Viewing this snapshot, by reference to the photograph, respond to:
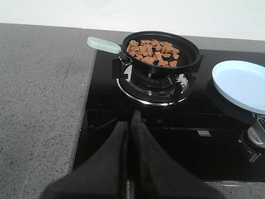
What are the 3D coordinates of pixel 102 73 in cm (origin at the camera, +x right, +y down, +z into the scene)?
(-7.3, -4.2, 49.2)

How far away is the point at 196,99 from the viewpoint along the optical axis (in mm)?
446

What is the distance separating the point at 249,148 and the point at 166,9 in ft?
1.541

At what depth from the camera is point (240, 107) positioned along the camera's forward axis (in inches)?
17.20

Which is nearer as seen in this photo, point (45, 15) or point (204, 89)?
point (204, 89)

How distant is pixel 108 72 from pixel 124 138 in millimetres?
404

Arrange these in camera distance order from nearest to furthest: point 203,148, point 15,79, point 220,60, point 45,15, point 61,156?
1. point 61,156
2. point 203,148
3. point 15,79
4. point 220,60
5. point 45,15

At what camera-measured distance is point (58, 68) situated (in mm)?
495

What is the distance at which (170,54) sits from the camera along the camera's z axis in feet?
1.503

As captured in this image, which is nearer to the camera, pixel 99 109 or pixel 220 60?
pixel 99 109

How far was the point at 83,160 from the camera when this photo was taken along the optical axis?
315mm

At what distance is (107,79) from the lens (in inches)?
18.72

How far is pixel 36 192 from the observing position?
27.7cm

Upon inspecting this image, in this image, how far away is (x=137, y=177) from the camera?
0.083m

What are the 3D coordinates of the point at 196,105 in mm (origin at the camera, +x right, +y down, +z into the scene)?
(135, 32, 431)

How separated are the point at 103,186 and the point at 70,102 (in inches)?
14.67

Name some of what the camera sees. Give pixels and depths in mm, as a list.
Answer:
- round black frying pan (159, 51): 456 mm
- pale mint handle (104, 44): 361 mm

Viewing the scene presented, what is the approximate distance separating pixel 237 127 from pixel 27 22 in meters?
0.664
